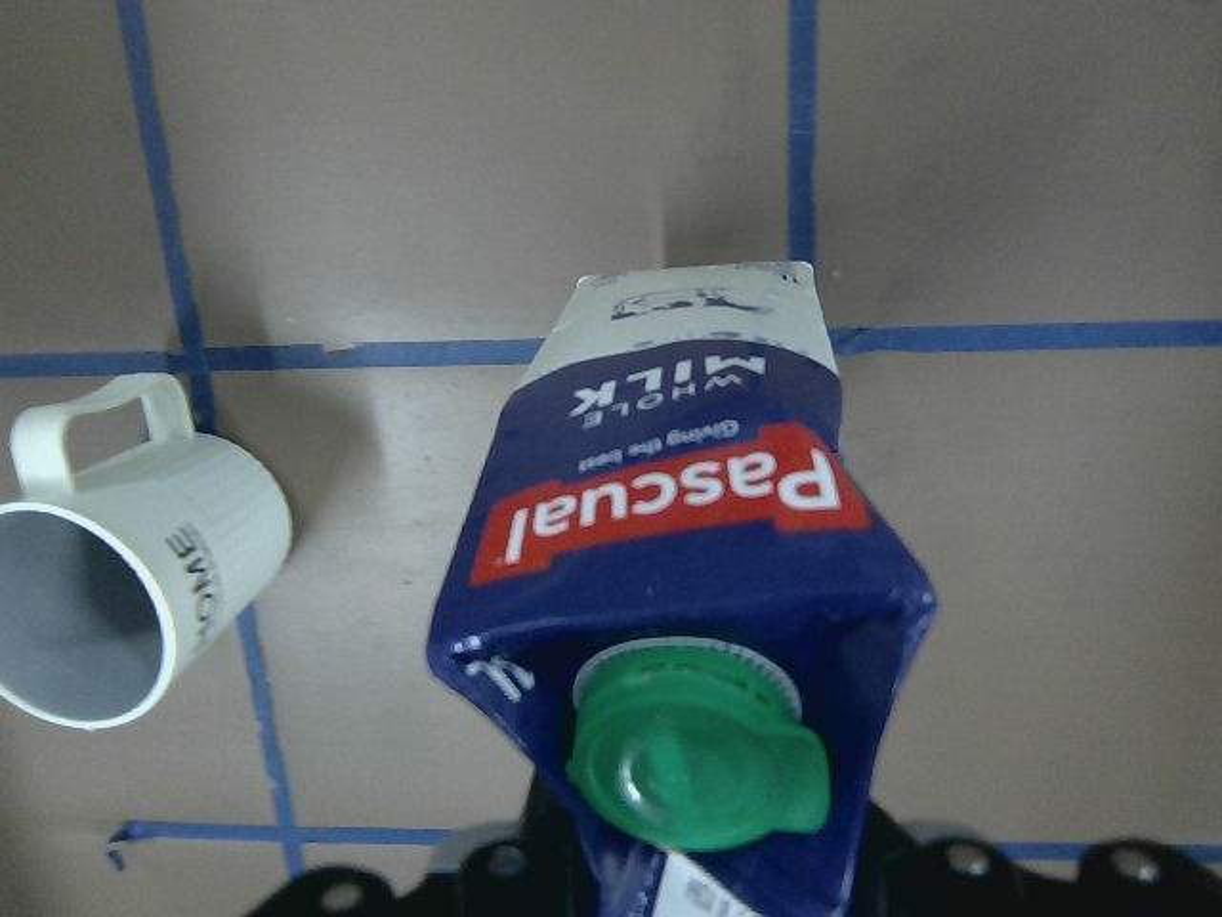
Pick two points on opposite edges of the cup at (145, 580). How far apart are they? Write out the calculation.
True size: about 12.4 cm
Endpoints: (145, 375), (145, 711)
Size in pixels = 711 - 375 = 336 px
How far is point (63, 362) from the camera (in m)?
0.368
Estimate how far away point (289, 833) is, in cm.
43.8
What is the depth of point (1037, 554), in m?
0.360
